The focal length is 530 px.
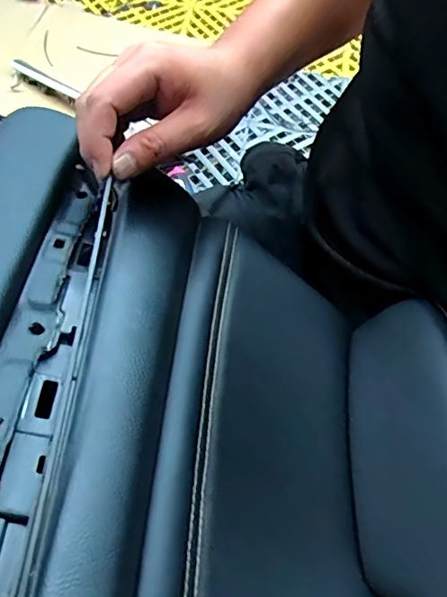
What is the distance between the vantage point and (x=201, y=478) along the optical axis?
0.276 meters

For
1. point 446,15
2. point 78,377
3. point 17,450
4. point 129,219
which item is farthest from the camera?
point 129,219

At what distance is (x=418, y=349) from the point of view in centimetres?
32.5

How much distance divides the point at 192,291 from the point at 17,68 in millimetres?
1013

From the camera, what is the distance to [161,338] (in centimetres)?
31.2

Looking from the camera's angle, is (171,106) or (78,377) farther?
(171,106)

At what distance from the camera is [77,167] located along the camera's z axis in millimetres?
397

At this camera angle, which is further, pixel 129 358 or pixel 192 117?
pixel 192 117

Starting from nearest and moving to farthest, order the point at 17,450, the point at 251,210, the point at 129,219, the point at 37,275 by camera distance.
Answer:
the point at 17,450, the point at 37,275, the point at 129,219, the point at 251,210

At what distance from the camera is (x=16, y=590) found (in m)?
0.223

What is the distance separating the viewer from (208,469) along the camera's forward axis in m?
0.281

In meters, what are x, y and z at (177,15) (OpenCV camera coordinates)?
(-0.119, -0.737, 1.337)

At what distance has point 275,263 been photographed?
39.3 centimetres

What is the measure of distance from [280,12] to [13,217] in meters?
0.253

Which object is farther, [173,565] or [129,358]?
[129,358]

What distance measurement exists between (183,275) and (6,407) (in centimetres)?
13.9

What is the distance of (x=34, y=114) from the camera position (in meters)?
0.403

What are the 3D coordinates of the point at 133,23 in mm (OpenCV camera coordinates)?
(-229, -701, 1302)

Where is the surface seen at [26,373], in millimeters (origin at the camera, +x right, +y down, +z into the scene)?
(-104, 39, 277)

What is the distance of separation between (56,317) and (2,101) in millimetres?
966

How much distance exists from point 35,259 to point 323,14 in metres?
0.273

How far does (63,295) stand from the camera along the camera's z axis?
0.324 m

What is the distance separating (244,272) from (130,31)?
115.7cm
